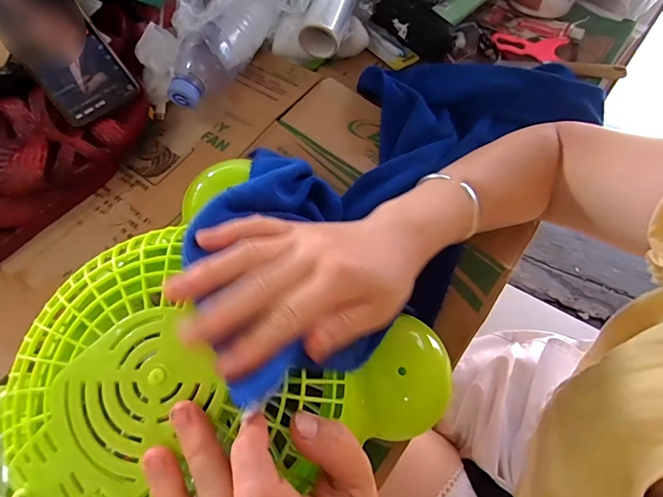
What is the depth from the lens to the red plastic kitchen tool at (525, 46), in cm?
52.1
